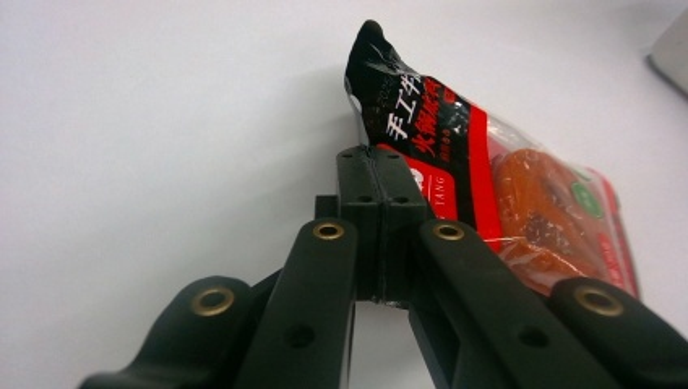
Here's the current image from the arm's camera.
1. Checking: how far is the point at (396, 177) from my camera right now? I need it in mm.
Close to 98 mm.
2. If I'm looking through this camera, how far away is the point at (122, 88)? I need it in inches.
I'd say 6.1 in.
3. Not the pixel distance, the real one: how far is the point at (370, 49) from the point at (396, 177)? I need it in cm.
The distance is about 6.4 cm.
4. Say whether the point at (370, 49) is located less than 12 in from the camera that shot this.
Yes
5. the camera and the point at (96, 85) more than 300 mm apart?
No
